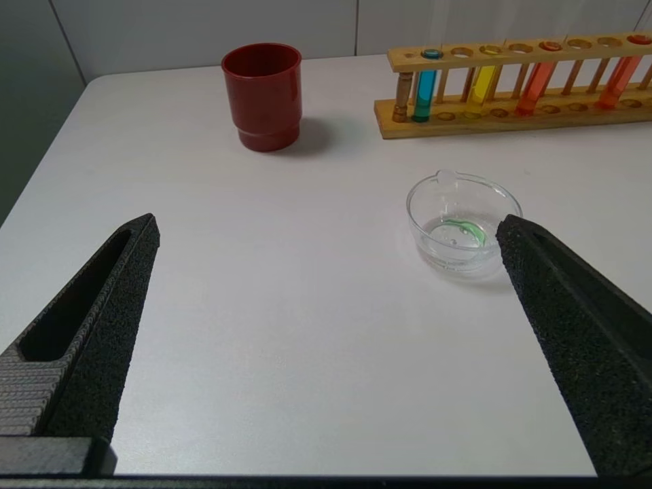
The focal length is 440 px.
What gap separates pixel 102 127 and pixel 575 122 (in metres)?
0.55

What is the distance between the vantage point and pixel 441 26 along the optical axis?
627 mm

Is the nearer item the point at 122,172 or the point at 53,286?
the point at 53,286

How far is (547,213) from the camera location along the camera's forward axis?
0.41 m

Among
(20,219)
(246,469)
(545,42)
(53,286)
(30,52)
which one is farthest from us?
(30,52)

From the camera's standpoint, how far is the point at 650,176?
0.45 m

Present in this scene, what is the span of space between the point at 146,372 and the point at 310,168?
257 millimetres

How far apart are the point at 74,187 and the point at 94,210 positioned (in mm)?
52

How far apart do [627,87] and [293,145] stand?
39.9cm

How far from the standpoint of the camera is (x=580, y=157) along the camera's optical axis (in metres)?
0.47

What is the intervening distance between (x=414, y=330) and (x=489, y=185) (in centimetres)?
15.3

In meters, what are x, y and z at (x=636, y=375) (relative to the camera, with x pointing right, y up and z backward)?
(0.052, -0.022, -0.077)

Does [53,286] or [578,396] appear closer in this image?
[578,396]

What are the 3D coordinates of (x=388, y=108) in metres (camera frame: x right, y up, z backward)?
(0.072, 0.159, -0.518)

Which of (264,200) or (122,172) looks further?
(122,172)

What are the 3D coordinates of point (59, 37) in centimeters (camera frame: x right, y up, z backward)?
(-37.3, 29.1, -57.9)

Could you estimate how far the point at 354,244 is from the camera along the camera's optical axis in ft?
1.27

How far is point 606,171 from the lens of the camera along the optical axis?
0.45m

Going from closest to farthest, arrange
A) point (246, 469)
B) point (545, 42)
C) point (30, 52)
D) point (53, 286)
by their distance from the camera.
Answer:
1. point (246, 469)
2. point (53, 286)
3. point (545, 42)
4. point (30, 52)

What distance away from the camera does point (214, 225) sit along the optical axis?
40.5cm

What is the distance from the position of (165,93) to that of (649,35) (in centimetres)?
55.0

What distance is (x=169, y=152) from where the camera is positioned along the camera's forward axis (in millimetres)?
482

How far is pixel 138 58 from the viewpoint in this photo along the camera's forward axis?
0.61m
